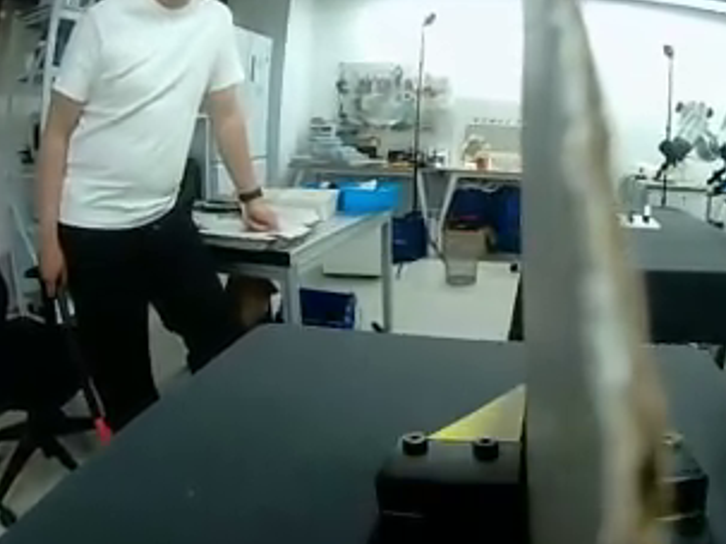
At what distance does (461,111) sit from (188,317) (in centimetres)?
386.5

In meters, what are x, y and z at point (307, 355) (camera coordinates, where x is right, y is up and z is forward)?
(-0.081, -0.116, 0.701)

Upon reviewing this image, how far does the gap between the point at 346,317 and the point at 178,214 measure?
43.25 inches

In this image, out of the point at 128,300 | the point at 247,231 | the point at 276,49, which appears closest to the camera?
the point at 128,300

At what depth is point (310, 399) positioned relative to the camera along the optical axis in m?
0.587

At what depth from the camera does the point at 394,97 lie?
465.7 centimetres

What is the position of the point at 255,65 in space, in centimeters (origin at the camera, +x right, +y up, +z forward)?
(-99.2, 162.9, 390.7)

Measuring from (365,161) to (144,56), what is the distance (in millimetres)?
3599

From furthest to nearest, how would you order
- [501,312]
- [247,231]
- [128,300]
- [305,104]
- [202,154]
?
[305,104]
[202,154]
[501,312]
[247,231]
[128,300]

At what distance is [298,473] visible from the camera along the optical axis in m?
0.450

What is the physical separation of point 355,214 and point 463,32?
3324 millimetres

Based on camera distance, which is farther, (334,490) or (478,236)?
(478,236)

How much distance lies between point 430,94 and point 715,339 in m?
4.018

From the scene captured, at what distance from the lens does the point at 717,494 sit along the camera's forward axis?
0.328m

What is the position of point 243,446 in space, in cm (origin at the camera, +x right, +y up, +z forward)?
(-13.3, -17.6, 48.9)

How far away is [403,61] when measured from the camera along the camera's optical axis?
4.576m

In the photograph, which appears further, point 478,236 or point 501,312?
point 478,236

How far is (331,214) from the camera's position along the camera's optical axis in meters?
1.851

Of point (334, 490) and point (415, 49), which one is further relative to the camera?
point (415, 49)

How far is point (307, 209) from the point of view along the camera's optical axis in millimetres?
1708

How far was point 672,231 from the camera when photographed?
4.646 feet

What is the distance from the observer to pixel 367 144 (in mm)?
4792

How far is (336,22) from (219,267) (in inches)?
160.55
